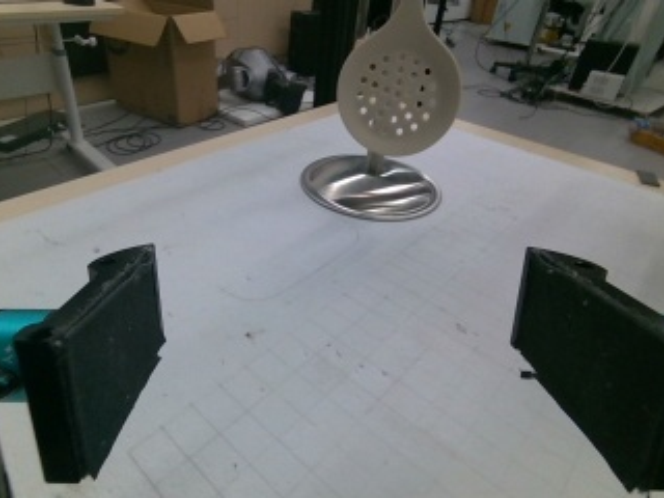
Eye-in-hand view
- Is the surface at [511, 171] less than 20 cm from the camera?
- nope
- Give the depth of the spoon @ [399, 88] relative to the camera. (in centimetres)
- Roughly 40.4 cm from the viewpoint.
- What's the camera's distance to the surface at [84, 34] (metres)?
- About 2.016 m from the camera.
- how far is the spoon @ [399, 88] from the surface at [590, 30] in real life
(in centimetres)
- Roughly 398.7 cm in a straight line.
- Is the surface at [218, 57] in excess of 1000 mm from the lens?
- yep
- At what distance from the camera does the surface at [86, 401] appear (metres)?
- 0.062 m.
